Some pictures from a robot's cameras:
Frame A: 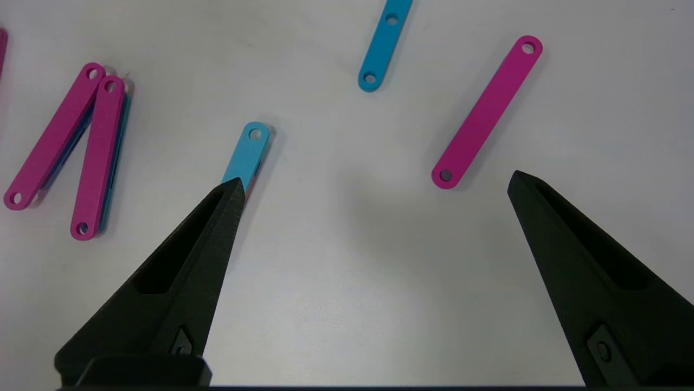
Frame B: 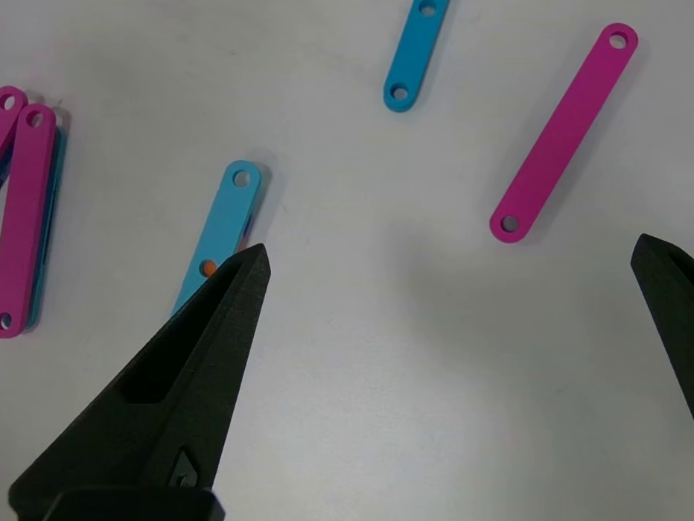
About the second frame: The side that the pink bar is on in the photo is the left.
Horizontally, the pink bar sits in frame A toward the left.
